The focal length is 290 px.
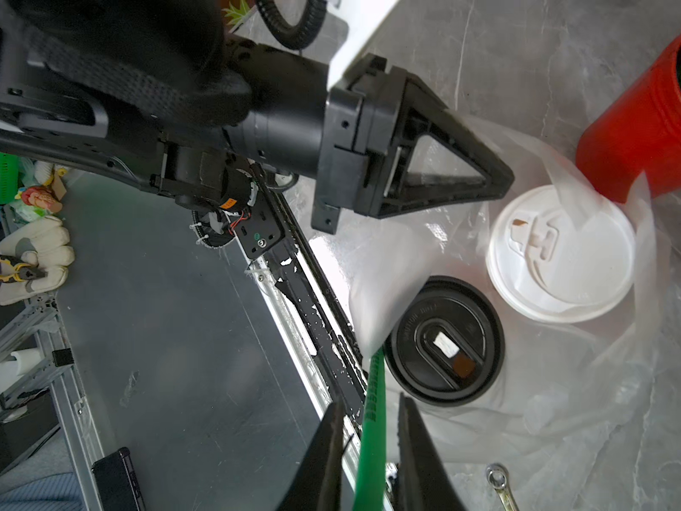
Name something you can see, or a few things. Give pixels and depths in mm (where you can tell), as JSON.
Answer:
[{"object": "white lid", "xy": [561, 254], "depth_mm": 170}, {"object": "black lid", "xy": [444, 341]}, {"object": "clear plastic carrier bag", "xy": [575, 398]}, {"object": "green straw", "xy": [373, 425]}]

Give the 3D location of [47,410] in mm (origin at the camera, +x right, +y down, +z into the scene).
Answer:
(-611, 304, 653)

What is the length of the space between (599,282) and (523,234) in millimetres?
51

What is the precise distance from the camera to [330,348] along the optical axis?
0.422 metres

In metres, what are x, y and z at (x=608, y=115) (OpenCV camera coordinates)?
(0.267, -0.130, 0.265)

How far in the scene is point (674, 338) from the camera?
0.934 feet

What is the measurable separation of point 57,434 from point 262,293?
0.592 meters

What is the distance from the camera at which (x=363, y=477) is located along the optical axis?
2.99 inches

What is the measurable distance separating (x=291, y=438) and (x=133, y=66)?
453 mm

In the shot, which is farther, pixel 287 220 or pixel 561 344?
pixel 287 220

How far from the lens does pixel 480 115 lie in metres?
0.367

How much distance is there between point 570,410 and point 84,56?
1.549 ft

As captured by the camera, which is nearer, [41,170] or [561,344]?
[561,344]

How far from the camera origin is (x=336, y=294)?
42.5 centimetres

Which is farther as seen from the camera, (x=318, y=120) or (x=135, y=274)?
(x=135, y=274)

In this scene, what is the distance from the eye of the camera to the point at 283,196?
1.525 feet

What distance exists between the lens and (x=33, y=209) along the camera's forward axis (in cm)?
64.6

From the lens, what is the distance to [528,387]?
1.085 feet
